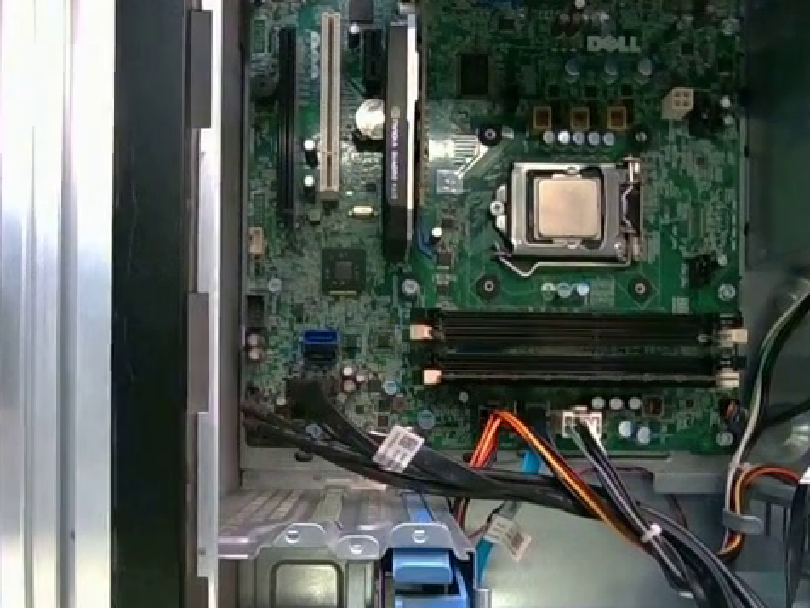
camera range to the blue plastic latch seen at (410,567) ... 0.19 m
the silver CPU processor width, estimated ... 0.05 m
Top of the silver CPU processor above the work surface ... 0.02 m
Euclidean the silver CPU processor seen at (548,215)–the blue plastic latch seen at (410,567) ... 0.21 m
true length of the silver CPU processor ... 0.07 m
